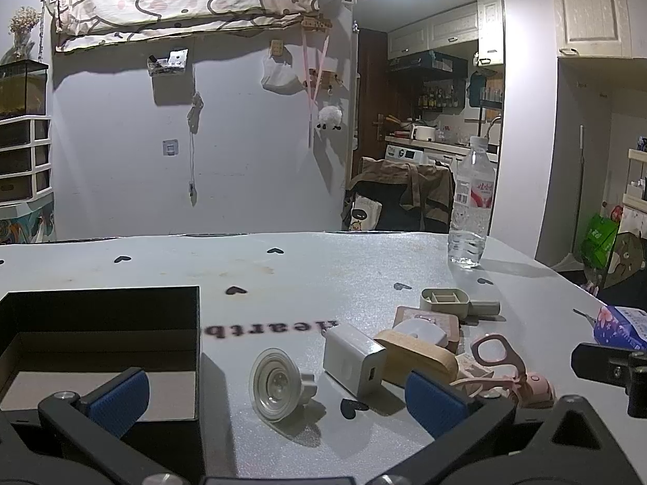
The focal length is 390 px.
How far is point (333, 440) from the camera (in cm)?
27.1
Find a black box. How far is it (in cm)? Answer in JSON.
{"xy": [70, 318], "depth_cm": 32.9}
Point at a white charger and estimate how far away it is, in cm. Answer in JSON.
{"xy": [352, 359], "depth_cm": 31.3}
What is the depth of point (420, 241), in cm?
75.7
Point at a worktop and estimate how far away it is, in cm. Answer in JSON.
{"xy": [278, 266], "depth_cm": 60.0}
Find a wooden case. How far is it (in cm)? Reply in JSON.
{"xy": [416, 355], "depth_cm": 31.5}
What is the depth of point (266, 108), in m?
1.324
